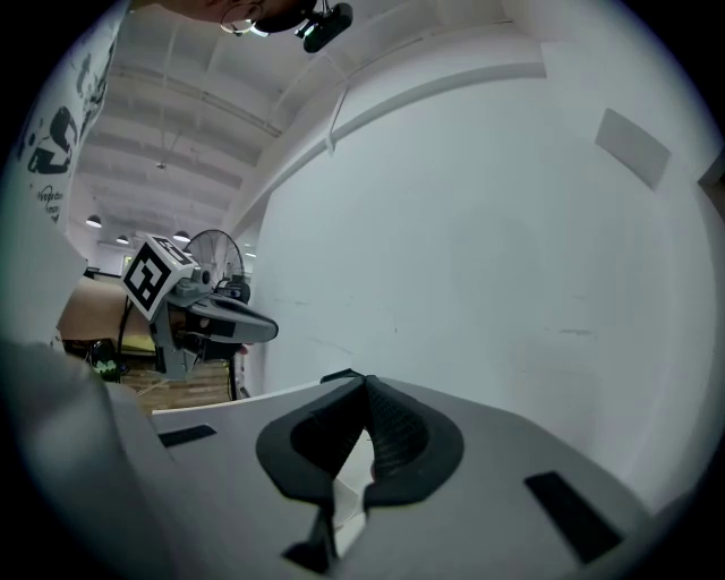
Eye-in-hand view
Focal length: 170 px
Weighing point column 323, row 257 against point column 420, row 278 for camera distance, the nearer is point column 420, row 278.
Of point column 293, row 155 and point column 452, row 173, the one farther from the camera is point column 293, row 155.
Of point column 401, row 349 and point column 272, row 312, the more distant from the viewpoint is point column 272, row 312.
